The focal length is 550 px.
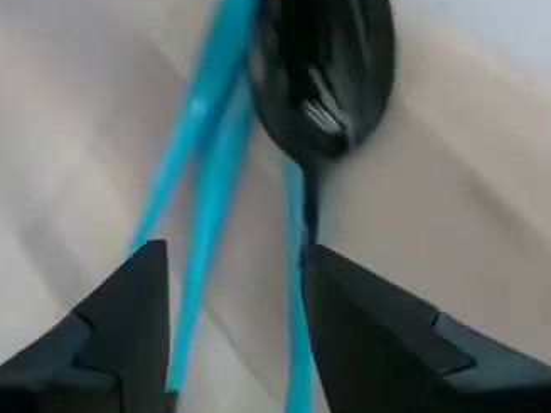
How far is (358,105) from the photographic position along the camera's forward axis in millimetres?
150

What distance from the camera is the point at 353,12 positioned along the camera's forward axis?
143 millimetres

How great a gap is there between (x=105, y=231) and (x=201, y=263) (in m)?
0.038

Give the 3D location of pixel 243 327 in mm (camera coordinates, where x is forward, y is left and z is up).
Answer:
(170, 10, -37)

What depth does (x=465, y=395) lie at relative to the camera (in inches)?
2.34

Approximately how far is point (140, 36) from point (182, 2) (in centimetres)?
1.9

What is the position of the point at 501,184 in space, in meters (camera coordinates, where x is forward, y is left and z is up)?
(0.154, -0.059, 0.006)

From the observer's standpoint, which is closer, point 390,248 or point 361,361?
point 361,361

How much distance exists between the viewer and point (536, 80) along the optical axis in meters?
0.153

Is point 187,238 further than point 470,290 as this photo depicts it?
Yes

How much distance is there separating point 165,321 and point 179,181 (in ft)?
0.306

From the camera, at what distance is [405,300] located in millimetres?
84

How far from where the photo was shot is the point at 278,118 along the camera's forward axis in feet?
0.499

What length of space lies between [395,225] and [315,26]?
0.060m

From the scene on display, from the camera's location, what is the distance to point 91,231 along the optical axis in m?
0.185

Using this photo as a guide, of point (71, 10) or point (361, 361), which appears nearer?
point (361, 361)

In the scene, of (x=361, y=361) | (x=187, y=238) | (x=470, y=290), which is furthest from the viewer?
(x=187, y=238)

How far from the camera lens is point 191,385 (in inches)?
6.83

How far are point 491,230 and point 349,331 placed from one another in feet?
0.279

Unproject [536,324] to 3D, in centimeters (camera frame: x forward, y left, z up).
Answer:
(15.1, -6.5, -3.0)

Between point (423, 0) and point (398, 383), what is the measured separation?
124mm

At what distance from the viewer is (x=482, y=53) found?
0.157 m

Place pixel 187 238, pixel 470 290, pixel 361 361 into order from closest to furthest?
pixel 361 361
pixel 470 290
pixel 187 238
